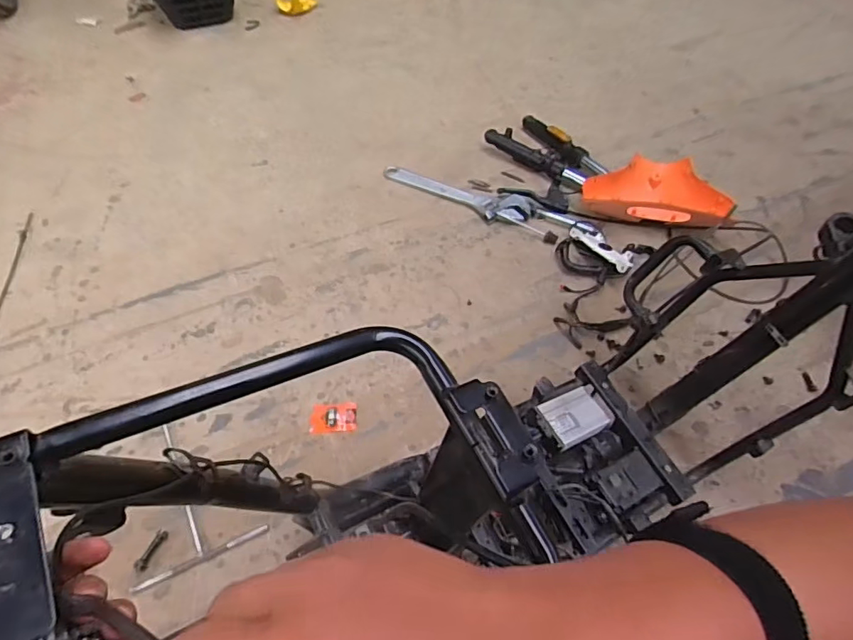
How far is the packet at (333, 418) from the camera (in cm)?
85.8
